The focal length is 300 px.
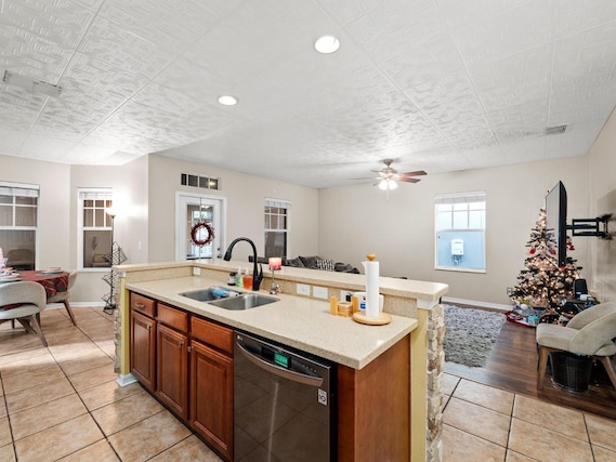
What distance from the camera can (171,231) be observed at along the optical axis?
5046 millimetres

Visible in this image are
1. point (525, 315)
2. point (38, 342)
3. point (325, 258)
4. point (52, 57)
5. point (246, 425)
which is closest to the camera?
point (246, 425)

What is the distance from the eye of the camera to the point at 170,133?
3749 mm

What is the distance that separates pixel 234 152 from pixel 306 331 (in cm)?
382

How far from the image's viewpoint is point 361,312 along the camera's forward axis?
5.74 feet

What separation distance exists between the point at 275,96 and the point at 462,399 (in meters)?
3.17

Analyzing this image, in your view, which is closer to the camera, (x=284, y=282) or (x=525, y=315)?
(x=284, y=282)

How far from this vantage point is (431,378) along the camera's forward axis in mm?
1627

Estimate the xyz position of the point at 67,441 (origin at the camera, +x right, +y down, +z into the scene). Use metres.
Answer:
(-1.63, 1.43, 1.95)

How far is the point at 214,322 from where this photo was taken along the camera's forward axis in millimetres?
1806

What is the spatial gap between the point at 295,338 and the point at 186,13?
1.92 metres

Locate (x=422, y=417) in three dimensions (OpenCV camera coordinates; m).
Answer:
(0.63, 1.03, 1.65)

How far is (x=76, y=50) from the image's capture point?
2031 mm

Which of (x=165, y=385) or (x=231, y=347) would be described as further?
(x=165, y=385)

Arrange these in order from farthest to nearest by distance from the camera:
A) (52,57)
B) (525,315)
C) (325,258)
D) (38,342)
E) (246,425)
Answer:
(325,258) → (525,315) → (38,342) → (52,57) → (246,425)

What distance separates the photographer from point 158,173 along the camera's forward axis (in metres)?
4.86

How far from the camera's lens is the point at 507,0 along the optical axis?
165 centimetres

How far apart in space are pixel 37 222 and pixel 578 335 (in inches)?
293

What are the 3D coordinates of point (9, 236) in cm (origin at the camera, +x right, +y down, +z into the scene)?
(-498, 9, 477)

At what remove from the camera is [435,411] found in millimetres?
1650

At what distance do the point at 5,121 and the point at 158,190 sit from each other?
193cm

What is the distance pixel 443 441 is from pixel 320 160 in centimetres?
413
